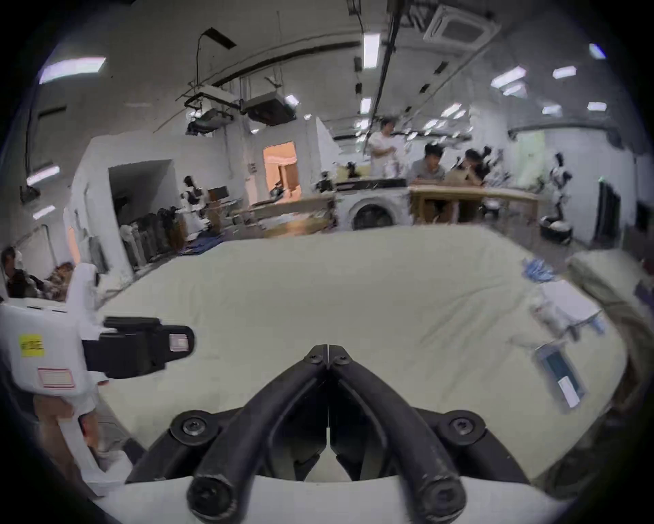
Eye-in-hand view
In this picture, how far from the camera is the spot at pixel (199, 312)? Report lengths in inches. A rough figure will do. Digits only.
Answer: 19
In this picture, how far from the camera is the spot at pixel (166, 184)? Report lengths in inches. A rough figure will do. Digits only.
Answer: 148
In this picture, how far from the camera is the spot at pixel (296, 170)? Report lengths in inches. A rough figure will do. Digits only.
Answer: 239
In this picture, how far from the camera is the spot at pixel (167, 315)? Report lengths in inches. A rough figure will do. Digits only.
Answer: 18
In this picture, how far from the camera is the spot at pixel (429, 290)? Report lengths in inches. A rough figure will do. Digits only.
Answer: 18
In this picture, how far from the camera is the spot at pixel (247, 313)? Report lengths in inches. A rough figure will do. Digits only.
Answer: 18
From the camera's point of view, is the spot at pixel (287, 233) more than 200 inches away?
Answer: no
